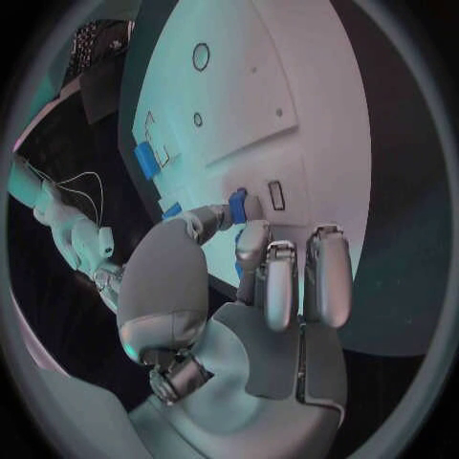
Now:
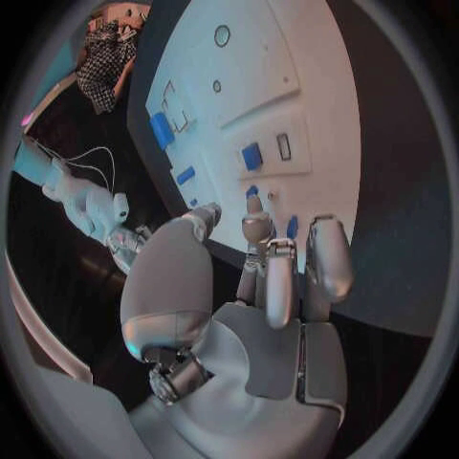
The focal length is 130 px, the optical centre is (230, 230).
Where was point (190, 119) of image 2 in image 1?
[172, 154]
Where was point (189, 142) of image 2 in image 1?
[175, 177]
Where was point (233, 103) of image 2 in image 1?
[218, 140]
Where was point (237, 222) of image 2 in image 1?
[228, 259]
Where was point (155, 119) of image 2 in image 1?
[140, 148]
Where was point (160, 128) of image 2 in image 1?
[144, 160]
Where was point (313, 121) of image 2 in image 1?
[313, 165]
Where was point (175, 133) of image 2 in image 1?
[160, 166]
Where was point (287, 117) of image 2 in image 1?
[281, 159]
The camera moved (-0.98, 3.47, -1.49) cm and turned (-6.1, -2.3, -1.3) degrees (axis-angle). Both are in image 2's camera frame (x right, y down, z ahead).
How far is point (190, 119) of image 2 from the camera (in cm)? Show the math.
Same point in image 1: (172, 154)
Lens distortion: too large to triangulate
Estimated depth: about 17.0 cm
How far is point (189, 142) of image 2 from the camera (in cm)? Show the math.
Same point in image 1: (175, 177)
Lens distortion: too large to triangulate
Estimated depth: about 22.1 cm
